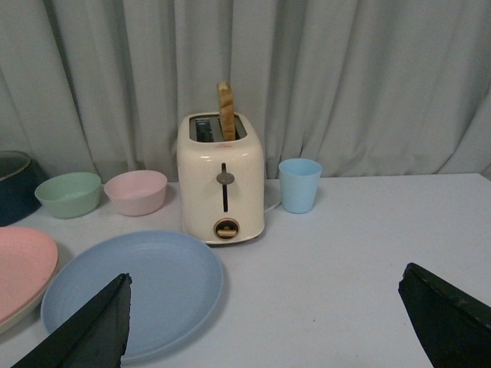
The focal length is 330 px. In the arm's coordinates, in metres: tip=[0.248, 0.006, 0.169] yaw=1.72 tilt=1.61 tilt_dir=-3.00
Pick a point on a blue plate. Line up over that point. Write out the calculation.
Blue plate: pixel (138, 288)
Where the gripper would land: below the image
Offset right in the image ≈ -0.136 m
Offset up in the image ≈ 0.267 m
Image right, in the arm's axes = (cos(yaw), sin(yaw)) = (cos(1.72), sin(1.72)) = (-0.149, 0.989)
Image up, in the arm's axes = (-sin(yaw), cos(yaw)) = (-0.989, -0.149)
Move = offset right * image right + offset up * image up = -0.136 * (-0.149, 0.989) + 0.267 * (-0.989, -0.149) = (-0.244, -0.174) m
Goal = tip + move = (0.248, 0.006) + (-0.244, -0.174) = (0.004, -0.168) m
Length of the move = sqrt((-0.244)^2 + (-0.174)^2) = 0.300 m
Lined up before the move (within 0.02 m)? 0.300 >= 0.02, so no
